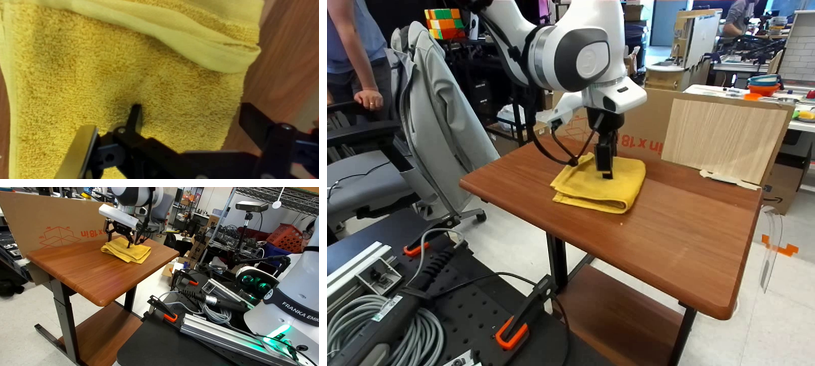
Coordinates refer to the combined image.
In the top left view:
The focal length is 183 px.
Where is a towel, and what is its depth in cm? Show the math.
Pixel: (74, 75)
Edge pixels: (7, 89), (243, 89)
Apparent span = 243 - 7 = 236 px
True span ≈ 18.5 cm
Depth = focal length × true span / apparent span = 183 × 18.5 / 236 = 14.3 cm
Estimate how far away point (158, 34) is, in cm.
12.9
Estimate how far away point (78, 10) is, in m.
0.121
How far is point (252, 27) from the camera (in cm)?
13.7
